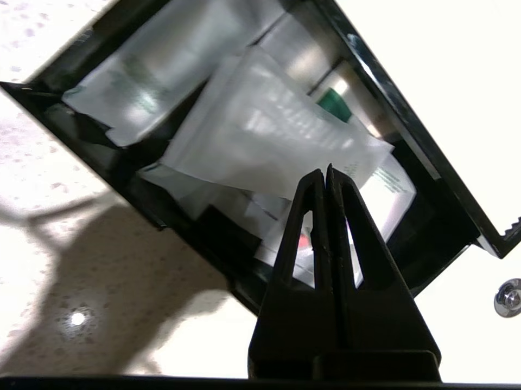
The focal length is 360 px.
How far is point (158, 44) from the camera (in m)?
0.166
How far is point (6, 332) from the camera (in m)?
0.208
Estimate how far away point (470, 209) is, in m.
0.175
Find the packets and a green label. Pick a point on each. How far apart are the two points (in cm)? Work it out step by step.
Packets: pixel (268, 130), depth ≈ 16.9 cm
Green label: pixel (335, 104), depth ≈ 18.4 cm
Offset in the image plane ≈ 3.7 cm
Depth offset = 18.4 − 16.9 = 1.5 cm
Distance = √(offset in the image plane² + depth offset²) = √(3.7² + 1.5²) = 4.0 cm
